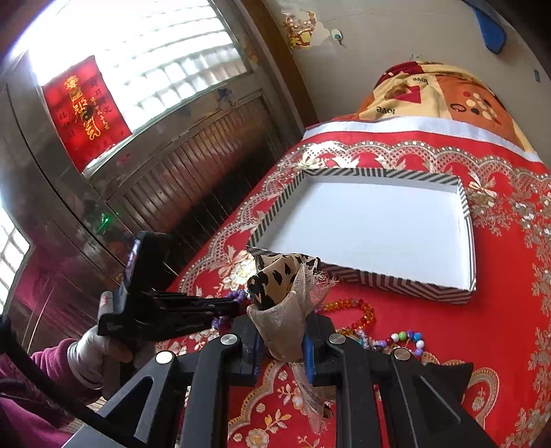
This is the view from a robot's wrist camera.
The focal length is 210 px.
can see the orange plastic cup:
N
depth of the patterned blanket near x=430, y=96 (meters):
0.355
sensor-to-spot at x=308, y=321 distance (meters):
0.090
